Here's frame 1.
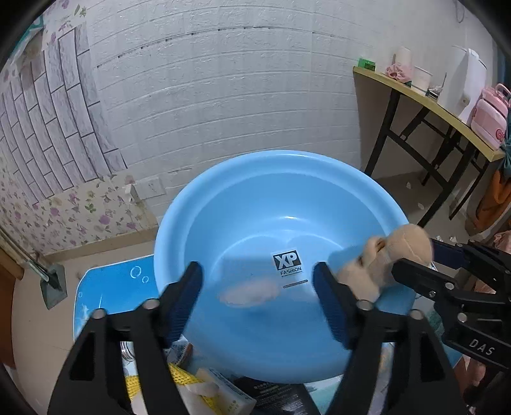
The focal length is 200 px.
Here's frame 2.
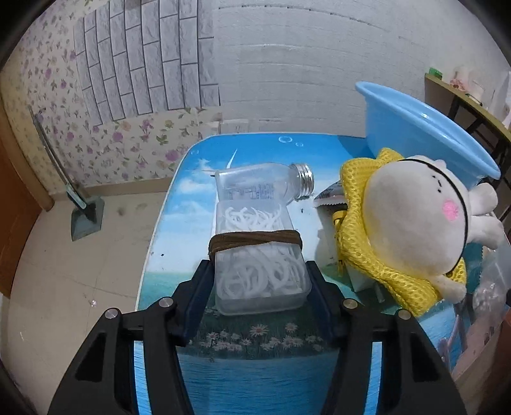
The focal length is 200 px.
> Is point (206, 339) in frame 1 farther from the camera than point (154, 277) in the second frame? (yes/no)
No.
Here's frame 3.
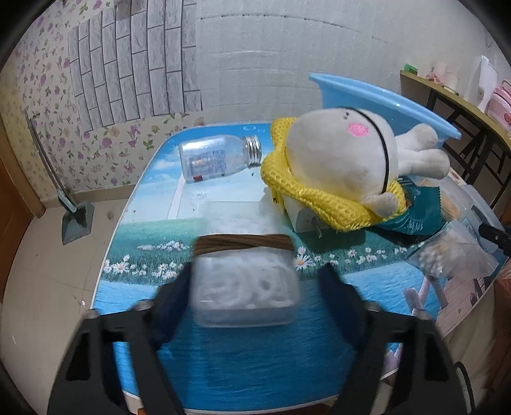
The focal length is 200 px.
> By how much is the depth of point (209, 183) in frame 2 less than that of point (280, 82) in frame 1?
13.1 inches.
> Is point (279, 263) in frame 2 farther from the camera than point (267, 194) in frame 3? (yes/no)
No.
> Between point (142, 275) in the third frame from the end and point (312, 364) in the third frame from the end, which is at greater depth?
Point (142, 275) in the third frame from the end.
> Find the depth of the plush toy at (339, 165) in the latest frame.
3.7 inches.
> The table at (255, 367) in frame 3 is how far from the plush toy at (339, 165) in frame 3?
4.5 inches.
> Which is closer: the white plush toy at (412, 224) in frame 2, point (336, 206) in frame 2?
The white plush toy at (412, 224) in frame 2.
